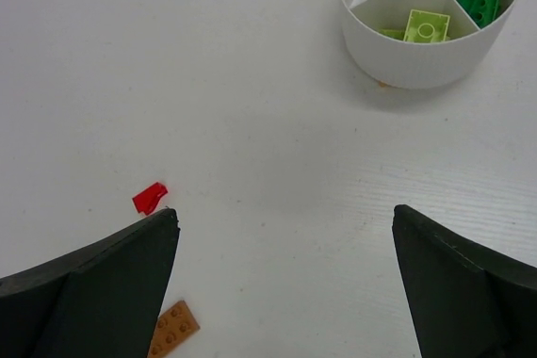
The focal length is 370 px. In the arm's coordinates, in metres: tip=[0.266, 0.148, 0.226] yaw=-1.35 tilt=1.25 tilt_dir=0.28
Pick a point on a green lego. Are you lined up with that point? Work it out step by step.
Green lego: pixel (426, 26)
Where the gripper would land if lowered vertically: (336, 268)
Error right in the image ≈ 0.091 m
Error up in the image ≈ 0.178 m
Image right, in the arm's axes = (cos(yaw), sin(yaw)) = (cos(-1.35), sin(-1.35)) = (0.219, -0.976)
Image up, in the arm's axes = (-sin(yaw), cos(yaw)) = (0.976, 0.219)
Move = error right · image right + error up · image up = 0.091 · (0.219, -0.976) + 0.178 · (0.976, 0.219) = (0.194, -0.050) m
Target = tip + move = (0.266, 0.148) + (0.194, -0.050) = (0.460, 0.098) m
Length of the move = √(0.194² + (-0.050)²) = 0.200 m
Lined up (within 0.02 m)? 0.200 ≥ 0.02, so no
